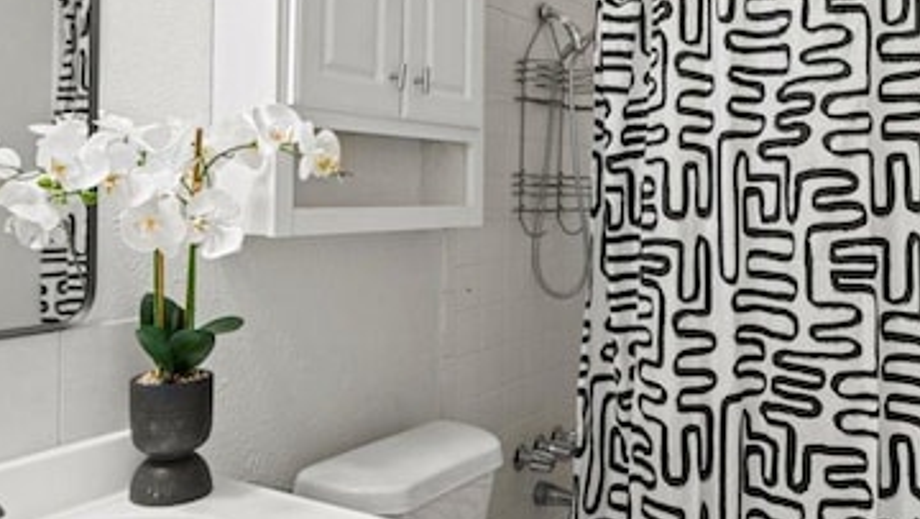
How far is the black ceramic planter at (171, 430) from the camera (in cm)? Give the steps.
Edge pixels: (169, 379), (169, 506)
Real span: about 19.1 cm
Span in the image = 506 - 379 = 127 px
Focal length: about 890 px
Distance = focal length * real span / span in the image = 890 * 19.1 / 127 = 133.9 cm
